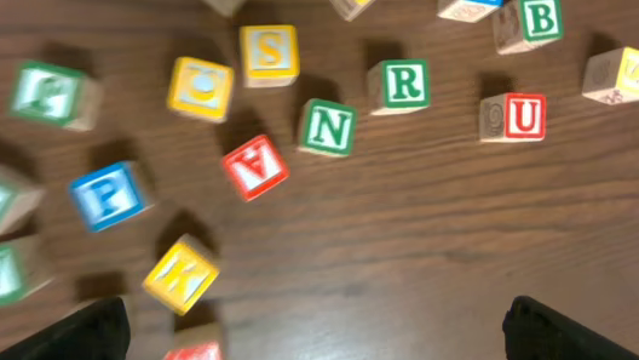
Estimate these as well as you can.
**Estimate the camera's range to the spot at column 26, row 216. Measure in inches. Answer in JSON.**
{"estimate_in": 9.0}

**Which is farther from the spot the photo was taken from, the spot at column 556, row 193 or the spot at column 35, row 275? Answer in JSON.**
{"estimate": "spot at column 556, row 193"}

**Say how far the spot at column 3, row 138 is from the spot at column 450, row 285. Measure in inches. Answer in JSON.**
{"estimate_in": 12.1}

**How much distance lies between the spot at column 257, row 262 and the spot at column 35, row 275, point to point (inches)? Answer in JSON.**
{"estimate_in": 5.0}

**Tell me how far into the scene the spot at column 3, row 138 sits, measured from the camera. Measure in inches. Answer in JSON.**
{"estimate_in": 9.0}

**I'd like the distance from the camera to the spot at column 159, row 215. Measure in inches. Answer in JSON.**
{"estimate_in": 9.7}

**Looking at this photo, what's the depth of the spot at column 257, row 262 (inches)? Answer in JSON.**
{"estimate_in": 10.2}

